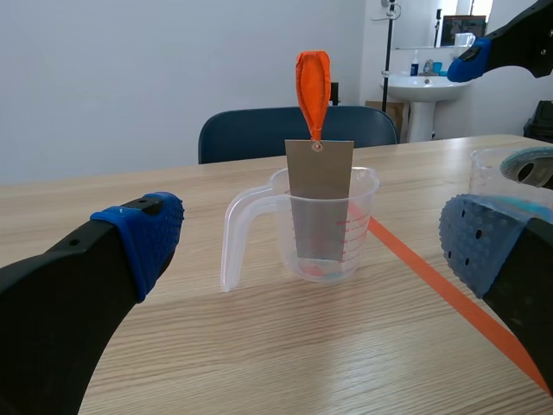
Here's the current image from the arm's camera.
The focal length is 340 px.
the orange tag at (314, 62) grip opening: 18 millimetres
